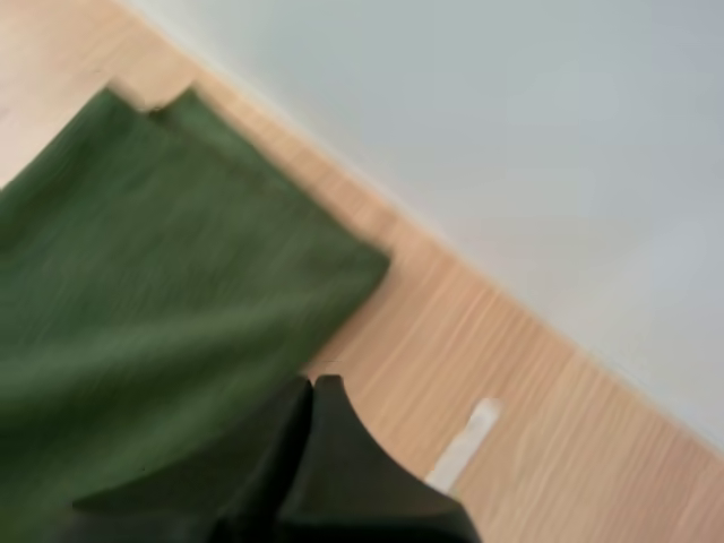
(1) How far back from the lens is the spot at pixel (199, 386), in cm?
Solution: 22.3 centimeters
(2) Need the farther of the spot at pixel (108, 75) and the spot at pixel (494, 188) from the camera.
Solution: The spot at pixel (108, 75)
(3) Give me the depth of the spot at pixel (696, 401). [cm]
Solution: 22.6 centimeters
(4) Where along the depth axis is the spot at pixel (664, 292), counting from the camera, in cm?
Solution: 21.5 centimeters
